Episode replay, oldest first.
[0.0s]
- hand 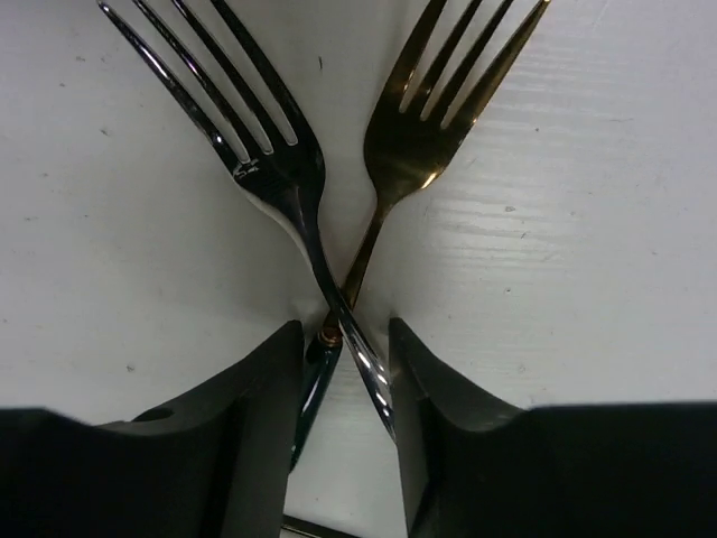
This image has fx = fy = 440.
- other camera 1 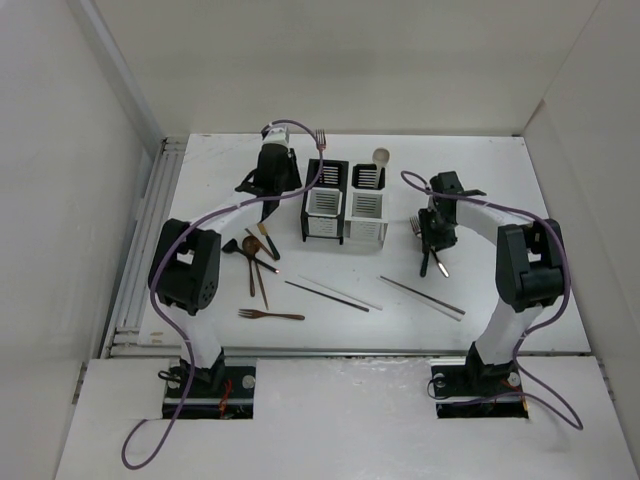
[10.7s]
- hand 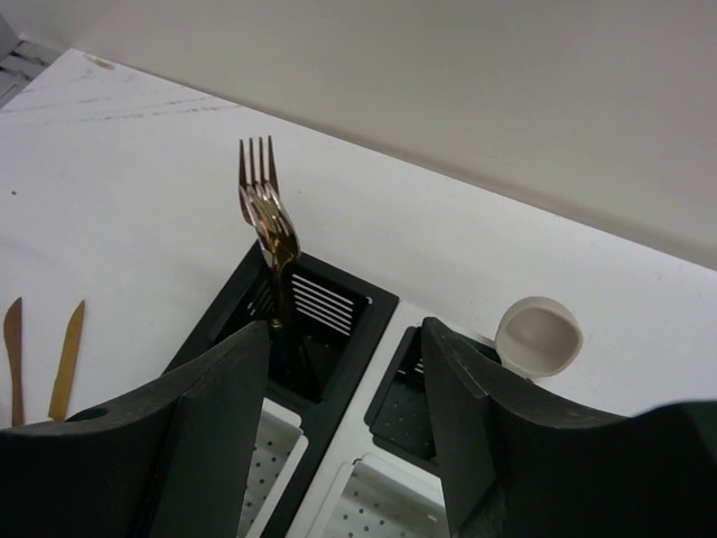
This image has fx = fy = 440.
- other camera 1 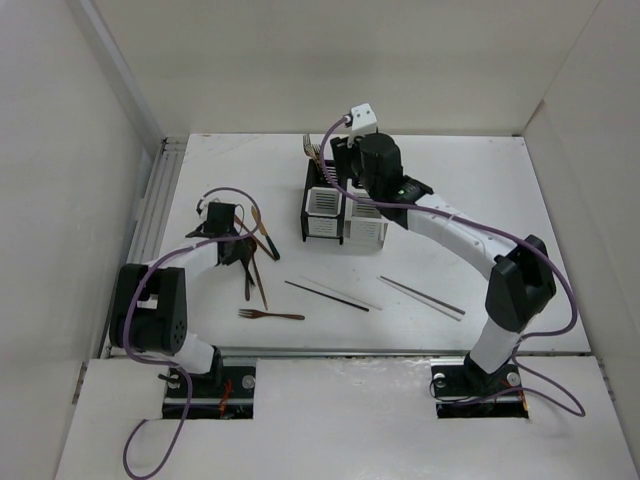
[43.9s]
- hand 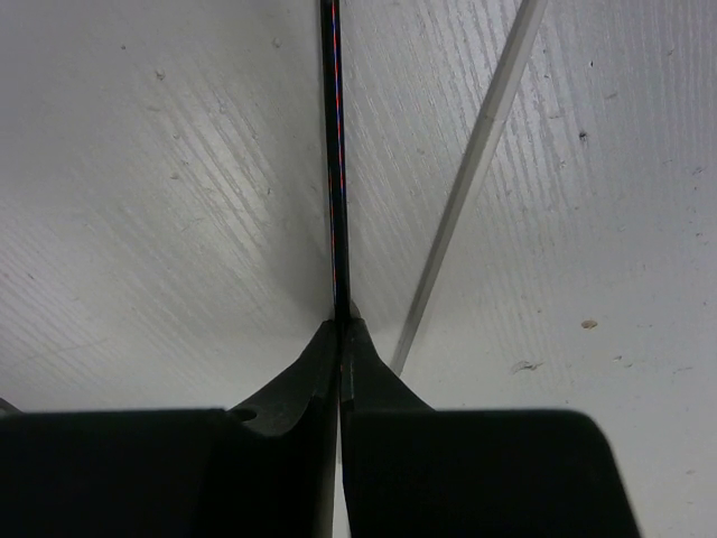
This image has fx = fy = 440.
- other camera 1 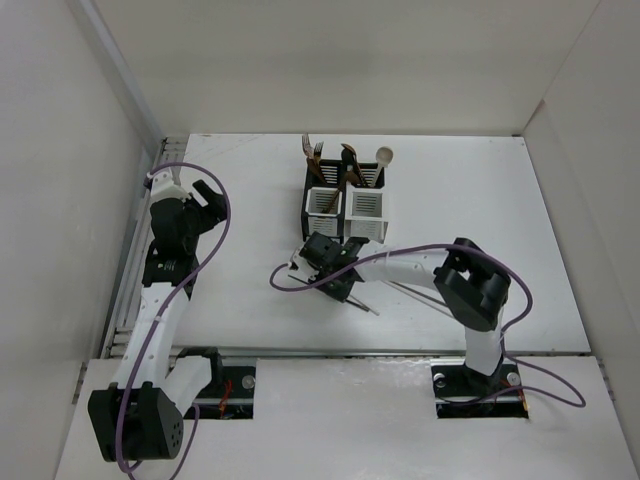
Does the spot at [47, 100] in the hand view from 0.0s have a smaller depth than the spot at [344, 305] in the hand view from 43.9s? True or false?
true
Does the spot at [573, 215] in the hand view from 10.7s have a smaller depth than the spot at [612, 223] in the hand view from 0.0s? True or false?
false
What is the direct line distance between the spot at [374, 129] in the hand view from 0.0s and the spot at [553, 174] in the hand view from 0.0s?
approx. 4.9 centimeters
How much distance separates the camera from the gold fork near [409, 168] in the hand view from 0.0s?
approx. 11.7 centimeters
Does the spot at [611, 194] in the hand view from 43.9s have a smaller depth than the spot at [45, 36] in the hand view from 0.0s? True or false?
false
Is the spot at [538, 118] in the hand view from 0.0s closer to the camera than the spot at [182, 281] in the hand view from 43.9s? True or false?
true
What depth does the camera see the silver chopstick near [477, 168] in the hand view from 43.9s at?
approx. 12.0 centimeters
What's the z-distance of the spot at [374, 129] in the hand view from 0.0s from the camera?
approx. 11.2 centimeters
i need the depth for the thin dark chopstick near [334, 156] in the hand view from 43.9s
approx. 11.5 centimeters
